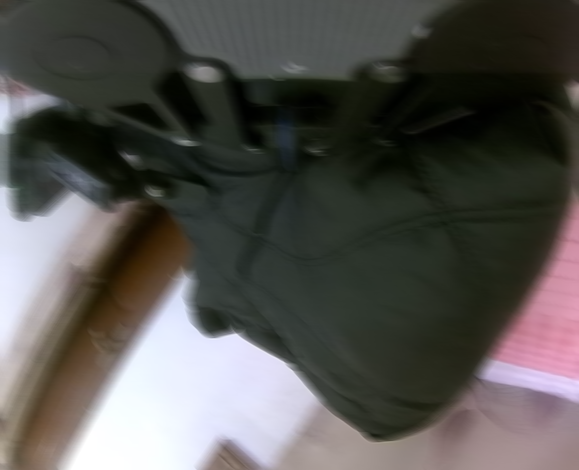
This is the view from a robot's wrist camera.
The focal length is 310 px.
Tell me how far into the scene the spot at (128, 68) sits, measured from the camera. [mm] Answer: 53
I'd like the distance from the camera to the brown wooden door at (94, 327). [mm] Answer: 997
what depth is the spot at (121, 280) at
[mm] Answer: 1111
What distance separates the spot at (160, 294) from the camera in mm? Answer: 913
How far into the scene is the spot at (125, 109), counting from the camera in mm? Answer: 74
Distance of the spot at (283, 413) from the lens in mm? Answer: 490
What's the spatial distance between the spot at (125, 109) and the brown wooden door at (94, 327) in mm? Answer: 1233
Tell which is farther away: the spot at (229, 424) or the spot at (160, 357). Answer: spot at (160, 357)
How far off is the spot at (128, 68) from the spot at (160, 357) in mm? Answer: 840
